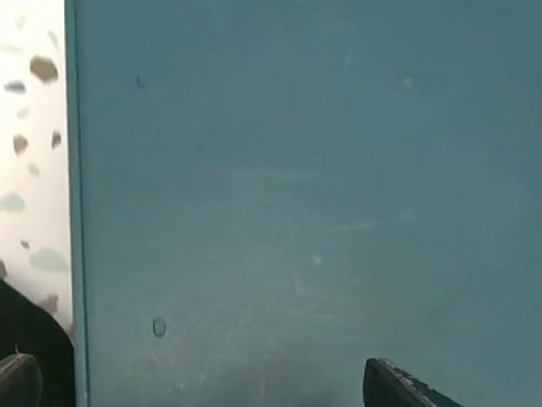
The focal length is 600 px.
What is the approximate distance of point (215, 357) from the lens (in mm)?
165

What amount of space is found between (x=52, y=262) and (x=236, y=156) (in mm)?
177

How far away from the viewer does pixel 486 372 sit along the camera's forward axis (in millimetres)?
182

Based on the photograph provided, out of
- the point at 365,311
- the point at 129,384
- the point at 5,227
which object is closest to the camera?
the point at 129,384

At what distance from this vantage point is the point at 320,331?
0.175 metres

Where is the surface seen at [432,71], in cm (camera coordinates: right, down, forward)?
(5.7, -4.6, 22.1)

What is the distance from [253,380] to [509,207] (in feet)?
0.348

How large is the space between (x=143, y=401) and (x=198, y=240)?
0.161 feet

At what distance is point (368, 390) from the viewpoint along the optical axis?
0.142 metres

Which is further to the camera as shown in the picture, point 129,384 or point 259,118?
point 259,118

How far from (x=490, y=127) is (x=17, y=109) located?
0.265m

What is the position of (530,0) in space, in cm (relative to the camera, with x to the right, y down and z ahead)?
(9.9, -7.7, 24.4)

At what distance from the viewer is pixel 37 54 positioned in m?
0.368

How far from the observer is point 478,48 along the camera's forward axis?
229mm

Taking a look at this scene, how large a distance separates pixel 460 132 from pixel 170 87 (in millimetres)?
100

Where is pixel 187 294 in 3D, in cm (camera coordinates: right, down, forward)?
(-2.4, 2.6, 17.0)

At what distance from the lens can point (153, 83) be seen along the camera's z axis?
7.63 inches

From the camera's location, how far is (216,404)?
0.160 m

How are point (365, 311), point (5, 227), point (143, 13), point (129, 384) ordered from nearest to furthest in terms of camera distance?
1. point (129, 384)
2. point (365, 311)
3. point (143, 13)
4. point (5, 227)

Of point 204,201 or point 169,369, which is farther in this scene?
point 204,201

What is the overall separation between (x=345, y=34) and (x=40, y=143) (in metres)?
0.207

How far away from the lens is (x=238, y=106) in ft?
0.647

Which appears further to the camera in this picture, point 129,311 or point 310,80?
point 310,80
